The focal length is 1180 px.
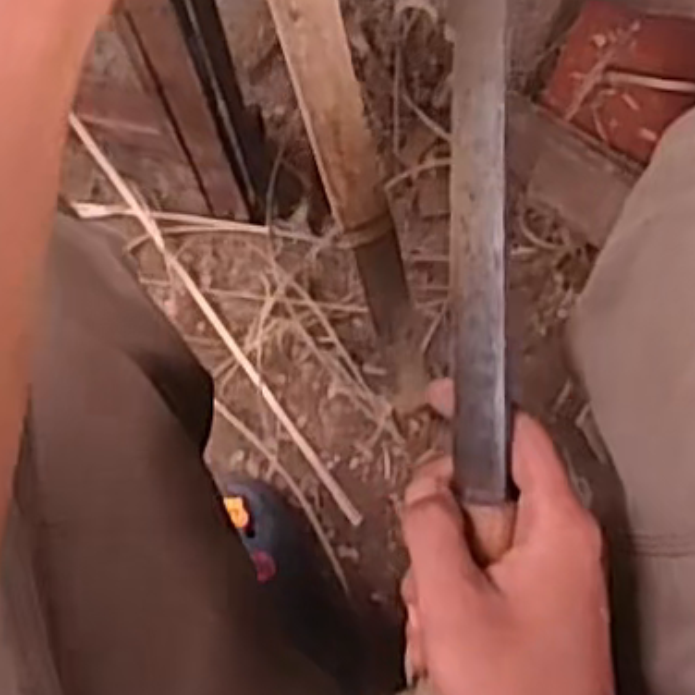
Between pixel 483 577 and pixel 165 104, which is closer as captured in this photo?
pixel 483 577

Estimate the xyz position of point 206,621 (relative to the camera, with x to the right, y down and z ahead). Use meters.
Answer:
(-0.054, 0.105, 0.462)

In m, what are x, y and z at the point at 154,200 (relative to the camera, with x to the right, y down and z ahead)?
(-0.149, -0.114, 0.913)

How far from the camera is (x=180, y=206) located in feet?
3.005

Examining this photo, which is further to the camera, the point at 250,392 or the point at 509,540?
the point at 250,392

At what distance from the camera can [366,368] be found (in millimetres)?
891

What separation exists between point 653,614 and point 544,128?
1.647 ft

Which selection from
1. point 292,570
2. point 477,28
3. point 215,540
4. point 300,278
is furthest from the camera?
point 300,278

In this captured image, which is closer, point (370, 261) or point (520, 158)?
point (370, 261)

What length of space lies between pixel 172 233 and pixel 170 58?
261mm

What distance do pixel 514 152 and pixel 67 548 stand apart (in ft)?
1.780

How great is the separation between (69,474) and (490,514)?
0.513 feet

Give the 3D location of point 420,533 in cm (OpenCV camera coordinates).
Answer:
(2.6, 6.6, 42.3)

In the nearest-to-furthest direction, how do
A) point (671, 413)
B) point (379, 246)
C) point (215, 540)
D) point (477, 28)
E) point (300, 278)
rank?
1. point (671, 413)
2. point (477, 28)
3. point (215, 540)
4. point (379, 246)
5. point (300, 278)

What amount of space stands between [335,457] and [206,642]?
422 millimetres

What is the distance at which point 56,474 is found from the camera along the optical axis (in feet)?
1.450

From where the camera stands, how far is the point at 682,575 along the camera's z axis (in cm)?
41.3

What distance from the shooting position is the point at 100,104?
87.6 cm

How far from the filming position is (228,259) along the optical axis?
35.67 inches

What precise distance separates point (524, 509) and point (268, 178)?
0.520 m

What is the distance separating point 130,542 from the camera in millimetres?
448

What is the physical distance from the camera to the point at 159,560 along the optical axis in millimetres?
454

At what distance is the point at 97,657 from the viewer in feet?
1.437
